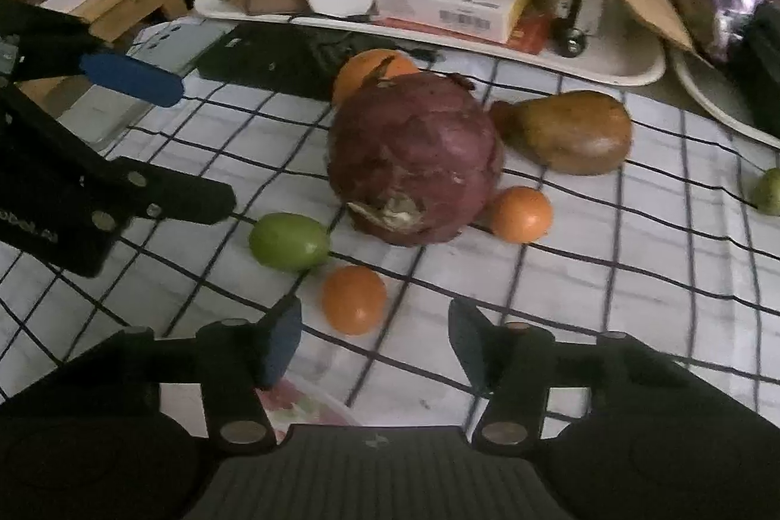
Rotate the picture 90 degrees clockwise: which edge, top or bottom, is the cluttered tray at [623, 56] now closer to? bottom
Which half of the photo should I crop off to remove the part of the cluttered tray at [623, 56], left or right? right
